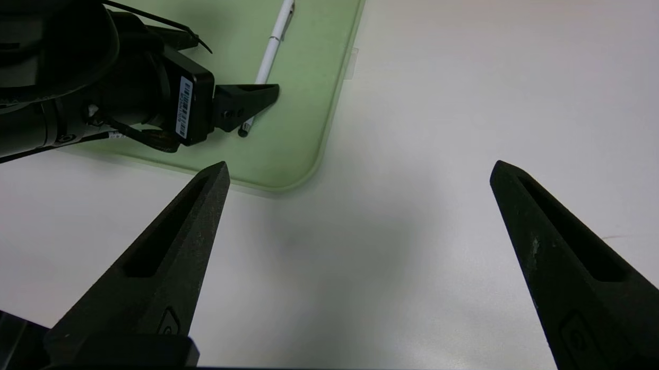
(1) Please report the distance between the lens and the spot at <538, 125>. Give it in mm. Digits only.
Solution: 254
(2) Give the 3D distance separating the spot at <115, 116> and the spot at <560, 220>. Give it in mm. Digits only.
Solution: 227
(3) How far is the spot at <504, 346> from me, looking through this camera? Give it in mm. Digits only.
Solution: 219
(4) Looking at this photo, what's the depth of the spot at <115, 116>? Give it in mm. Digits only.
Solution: 205
